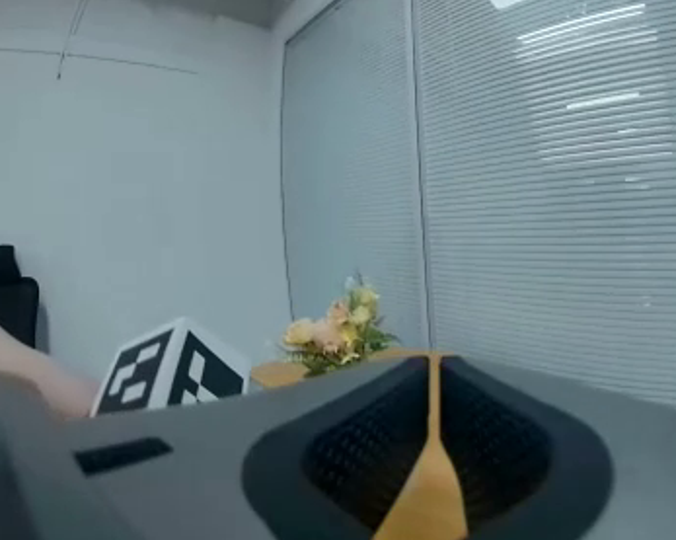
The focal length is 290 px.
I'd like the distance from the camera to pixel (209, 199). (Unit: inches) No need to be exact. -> 64 in
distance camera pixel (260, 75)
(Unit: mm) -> 1657 mm
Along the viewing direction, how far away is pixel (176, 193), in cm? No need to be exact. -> 155 cm
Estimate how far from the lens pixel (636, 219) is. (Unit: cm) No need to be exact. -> 44 cm
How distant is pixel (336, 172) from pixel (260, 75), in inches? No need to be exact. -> 40 in
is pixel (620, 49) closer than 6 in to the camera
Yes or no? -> no
